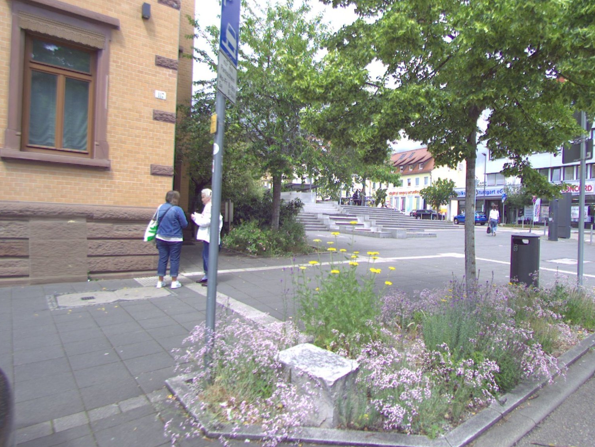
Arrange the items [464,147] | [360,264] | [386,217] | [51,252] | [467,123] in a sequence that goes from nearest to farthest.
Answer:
[464,147], [467,123], [51,252], [360,264], [386,217]

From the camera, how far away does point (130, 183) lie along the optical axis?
7.88 m

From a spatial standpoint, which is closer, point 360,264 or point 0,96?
point 0,96

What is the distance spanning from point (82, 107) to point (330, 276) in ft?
18.8

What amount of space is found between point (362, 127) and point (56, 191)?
5.93 meters

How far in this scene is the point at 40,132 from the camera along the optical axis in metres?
7.37

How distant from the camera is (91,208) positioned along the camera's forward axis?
746cm

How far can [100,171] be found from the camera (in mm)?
7631

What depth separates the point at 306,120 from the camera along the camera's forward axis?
472 centimetres

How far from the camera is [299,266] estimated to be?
9214mm

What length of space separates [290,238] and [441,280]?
4556 mm

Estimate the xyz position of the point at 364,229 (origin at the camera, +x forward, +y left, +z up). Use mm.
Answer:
(22799, -3930, -349)

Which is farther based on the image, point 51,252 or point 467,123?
point 51,252

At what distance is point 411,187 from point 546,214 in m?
27.6

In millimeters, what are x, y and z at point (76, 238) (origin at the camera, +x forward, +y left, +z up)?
(7554, 4077, -261)

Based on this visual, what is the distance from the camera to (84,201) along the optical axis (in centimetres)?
751

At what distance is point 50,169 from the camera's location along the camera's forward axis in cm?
719

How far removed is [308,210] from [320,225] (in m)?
3.41

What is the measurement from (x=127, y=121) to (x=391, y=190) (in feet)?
225

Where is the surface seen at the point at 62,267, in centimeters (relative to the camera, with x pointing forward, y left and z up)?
(743, 424, -76)

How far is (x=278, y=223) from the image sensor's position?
39.7 ft

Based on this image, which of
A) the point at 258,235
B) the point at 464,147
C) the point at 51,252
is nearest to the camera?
the point at 464,147

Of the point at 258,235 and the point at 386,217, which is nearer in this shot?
the point at 258,235
